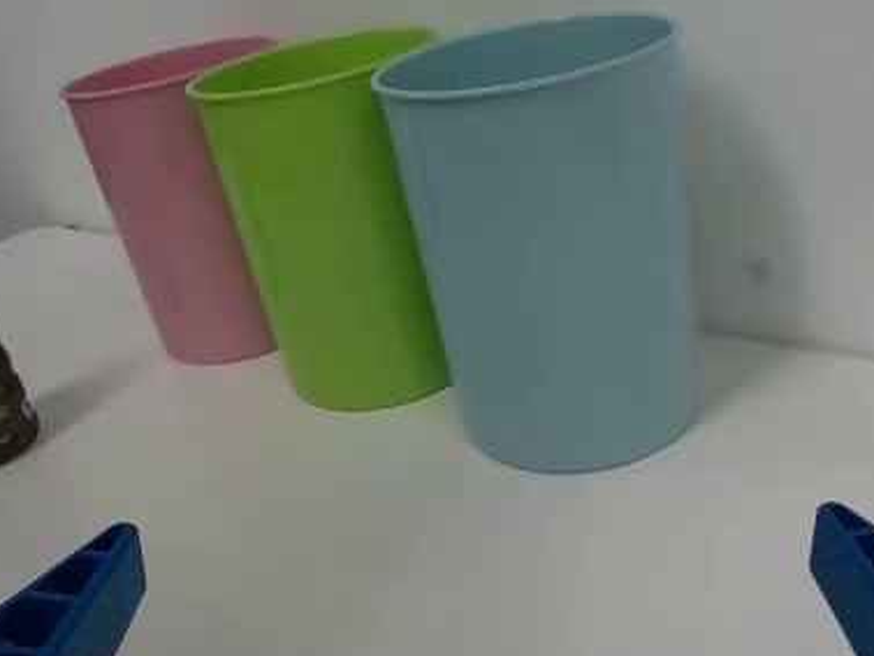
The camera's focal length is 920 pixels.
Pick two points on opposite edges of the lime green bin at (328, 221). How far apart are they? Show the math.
Actual span ≈ 26.1 cm
Edge pixels: (309, 39), (327, 409)
Span in the image = √((327 - 309)² + (409 - 39)²) = 370 px
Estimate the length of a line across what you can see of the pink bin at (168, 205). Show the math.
Actual span ≈ 25.2 cm
Edge pixels: (166, 53), (171, 356)
Span in the image = √((171 - 166)² + (356 - 53)²) = 303 px
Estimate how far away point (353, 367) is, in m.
0.599
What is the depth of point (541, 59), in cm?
55.9
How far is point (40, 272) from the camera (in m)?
0.983
